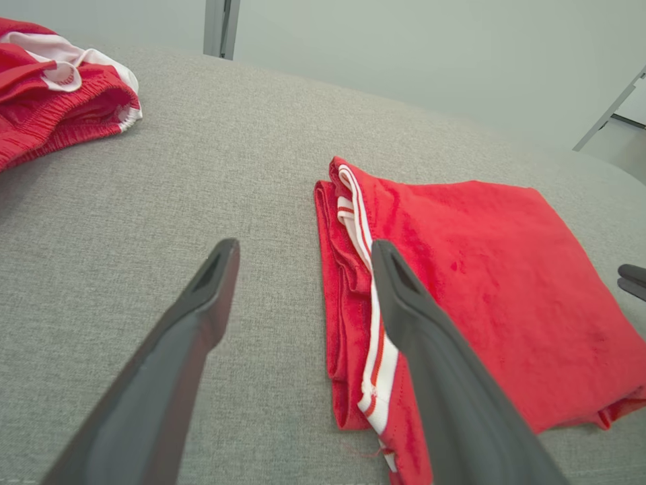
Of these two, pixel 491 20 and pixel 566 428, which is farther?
pixel 491 20

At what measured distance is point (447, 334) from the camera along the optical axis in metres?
0.073

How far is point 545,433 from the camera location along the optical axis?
0.215m

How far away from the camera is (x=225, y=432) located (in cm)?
15.7

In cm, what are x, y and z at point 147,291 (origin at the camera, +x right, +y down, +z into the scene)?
(-9.5, 2.7, 17.1)

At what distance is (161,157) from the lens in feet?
0.741

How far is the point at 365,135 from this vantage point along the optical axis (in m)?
0.332

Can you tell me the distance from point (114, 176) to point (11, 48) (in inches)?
4.36

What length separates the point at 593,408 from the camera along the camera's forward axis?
20.0cm

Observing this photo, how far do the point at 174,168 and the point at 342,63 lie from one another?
0.615 m

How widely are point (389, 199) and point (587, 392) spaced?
0.544ft

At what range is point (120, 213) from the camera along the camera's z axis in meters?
0.190

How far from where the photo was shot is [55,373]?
142 mm

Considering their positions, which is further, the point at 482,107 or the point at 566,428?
the point at 482,107

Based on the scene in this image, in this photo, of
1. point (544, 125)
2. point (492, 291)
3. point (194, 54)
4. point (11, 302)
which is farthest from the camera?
point (544, 125)

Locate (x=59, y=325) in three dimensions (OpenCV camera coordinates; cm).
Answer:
(-13.0, 4.1, 15.0)

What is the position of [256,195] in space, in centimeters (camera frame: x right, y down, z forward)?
(-4.8, -3.4, 23.0)

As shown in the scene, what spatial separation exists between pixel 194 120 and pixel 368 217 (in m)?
0.169

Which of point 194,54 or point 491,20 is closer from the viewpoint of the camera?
point 194,54

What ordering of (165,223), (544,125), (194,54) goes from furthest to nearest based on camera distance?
(544,125)
(194,54)
(165,223)

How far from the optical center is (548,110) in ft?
2.733

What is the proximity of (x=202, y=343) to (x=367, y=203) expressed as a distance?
17.3 cm

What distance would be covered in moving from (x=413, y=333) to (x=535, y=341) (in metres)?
0.173
